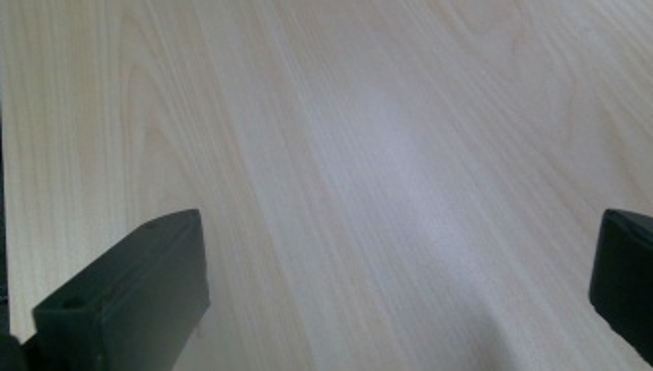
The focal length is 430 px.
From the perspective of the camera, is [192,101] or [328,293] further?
[192,101]

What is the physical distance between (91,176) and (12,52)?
4.01 inches

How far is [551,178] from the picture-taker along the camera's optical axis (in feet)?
0.542

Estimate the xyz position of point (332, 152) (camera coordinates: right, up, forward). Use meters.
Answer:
(0.003, 0.014, 0.186)

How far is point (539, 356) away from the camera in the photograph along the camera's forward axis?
139 millimetres

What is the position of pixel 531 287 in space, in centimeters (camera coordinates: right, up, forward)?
(7.4, -3.7, 14.9)

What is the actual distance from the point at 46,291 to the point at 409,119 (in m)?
0.165

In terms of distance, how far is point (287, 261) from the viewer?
0.168m

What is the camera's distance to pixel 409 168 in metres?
0.177

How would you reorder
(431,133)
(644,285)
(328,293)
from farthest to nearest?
1. (431,133)
2. (328,293)
3. (644,285)

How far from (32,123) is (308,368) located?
0.180m

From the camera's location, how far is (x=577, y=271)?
5.85 inches

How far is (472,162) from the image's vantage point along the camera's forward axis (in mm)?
174

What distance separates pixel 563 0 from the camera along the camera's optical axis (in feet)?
0.668

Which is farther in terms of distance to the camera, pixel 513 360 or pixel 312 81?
pixel 312 81

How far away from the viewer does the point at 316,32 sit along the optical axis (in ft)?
0.717

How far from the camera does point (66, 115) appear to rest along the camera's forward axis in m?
0.219

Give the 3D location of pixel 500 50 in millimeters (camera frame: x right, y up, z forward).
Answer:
(82, 63, 197)

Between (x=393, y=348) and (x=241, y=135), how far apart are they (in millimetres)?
113

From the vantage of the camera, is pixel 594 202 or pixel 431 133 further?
pixel 431 133

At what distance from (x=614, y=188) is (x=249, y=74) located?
168 millimetres

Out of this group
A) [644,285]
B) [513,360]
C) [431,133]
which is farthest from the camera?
[431,133]

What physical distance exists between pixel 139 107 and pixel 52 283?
0.285ft
